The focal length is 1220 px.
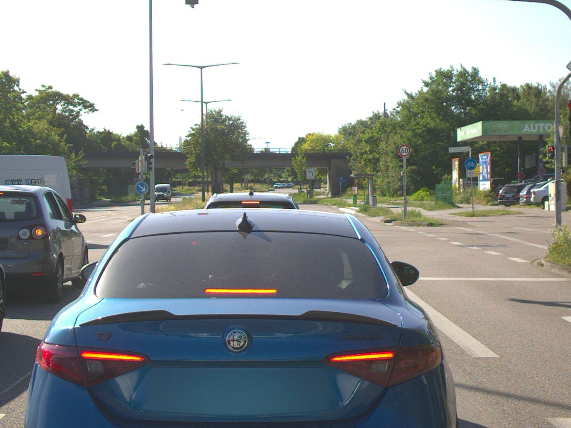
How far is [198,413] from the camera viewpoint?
4699mm

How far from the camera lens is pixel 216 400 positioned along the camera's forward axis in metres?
4.66

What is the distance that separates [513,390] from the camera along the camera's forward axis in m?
9.54

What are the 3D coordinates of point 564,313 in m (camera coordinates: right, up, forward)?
(3.57, -1.27, 15.64)

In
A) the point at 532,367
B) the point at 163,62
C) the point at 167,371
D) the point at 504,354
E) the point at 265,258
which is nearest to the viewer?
the point at 167,371

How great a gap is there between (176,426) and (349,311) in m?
0.84

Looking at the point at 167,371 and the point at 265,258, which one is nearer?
the point at 167,371

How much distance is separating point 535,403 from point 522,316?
6.52m

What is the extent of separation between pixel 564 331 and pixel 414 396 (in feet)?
30.3

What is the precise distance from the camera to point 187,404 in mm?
4619

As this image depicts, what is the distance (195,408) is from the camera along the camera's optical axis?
459 cm

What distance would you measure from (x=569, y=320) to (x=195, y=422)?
10.9m

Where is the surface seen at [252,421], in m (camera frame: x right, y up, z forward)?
(-0.13, -0.78, 4.63)

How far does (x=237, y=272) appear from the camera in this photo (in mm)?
4728

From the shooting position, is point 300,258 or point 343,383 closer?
point 343,383

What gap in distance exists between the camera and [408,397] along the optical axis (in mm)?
4624

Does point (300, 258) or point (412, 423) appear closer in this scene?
point (412, 423)

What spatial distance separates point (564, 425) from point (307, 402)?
12.8 feet

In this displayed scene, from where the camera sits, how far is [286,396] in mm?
4551

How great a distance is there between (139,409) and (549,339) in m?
8.85

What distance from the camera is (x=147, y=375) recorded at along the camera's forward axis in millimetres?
4549

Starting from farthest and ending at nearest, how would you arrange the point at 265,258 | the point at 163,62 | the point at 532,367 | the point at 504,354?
the point at 163,62 > the point at 504,354 > the point at 532,367 > the point at 265,258

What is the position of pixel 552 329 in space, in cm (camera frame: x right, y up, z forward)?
(303, -130, 1388)
